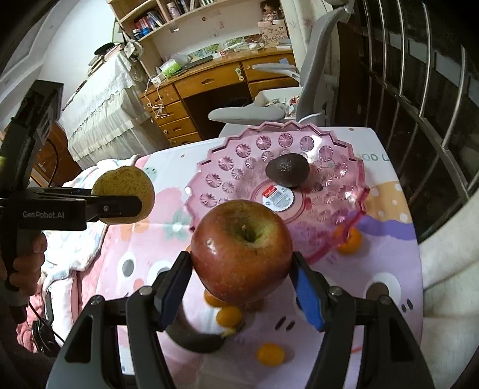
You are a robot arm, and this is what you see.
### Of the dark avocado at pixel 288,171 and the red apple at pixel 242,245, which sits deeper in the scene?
the dark avocado

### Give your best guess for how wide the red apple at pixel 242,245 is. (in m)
0.061m

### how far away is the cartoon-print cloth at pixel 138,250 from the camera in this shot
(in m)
0.344m

